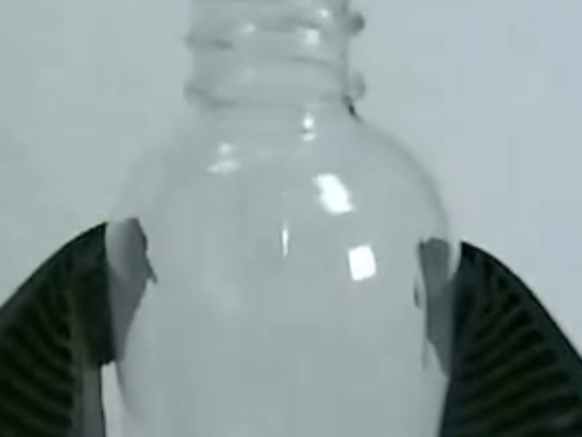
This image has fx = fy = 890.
Tell me the distance from the viewpoint to pixel <408, 128>. No need to be exact. -> I'd say 28 cm.
distance camera pixel <42, 56>
No need to be exact. -> Pixel <42, 56> sits about 26 cm away.
Which is the closer of the two, pixel <136, 80> or pixel <509, 434>? -> Pixel <509, 434>.
Tell me how far into the scene pixel <545, 416> sits, measured from the camera. No need to be exact. -> The depth is 10 cm.
Can you measure pixel <42, 56> to pixel <112, 28>? No need to be exact. -> Estimated: 2 cm.
What's the as-the-crow-flies distance from pixel <509, 434> to pixel <136, 80>? No need to be exact. -> About 19 cm.
